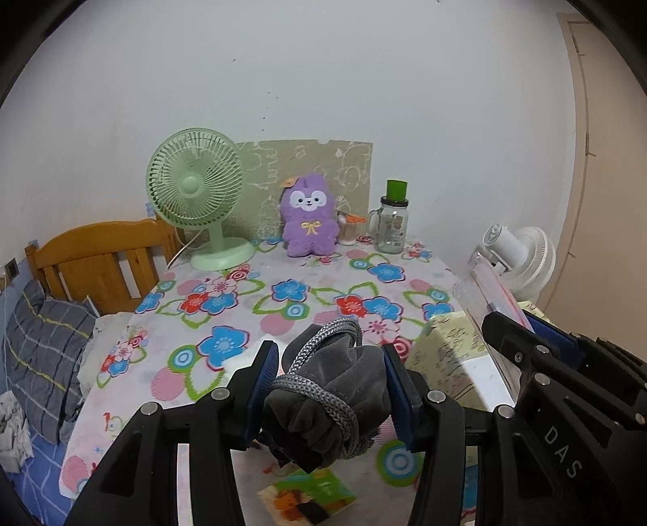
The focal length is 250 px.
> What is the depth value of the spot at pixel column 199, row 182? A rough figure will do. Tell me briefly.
Looking through the camera, the spot at pixel column 199, row 182 is about 40 cm away.
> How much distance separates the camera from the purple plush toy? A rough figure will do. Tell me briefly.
The purple plush toy sits 58 cm from the camera.
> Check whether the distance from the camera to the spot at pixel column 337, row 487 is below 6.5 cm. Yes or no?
No.
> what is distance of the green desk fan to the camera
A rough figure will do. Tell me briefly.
The z-distance from the camera to the green desk fan is 41 cm.
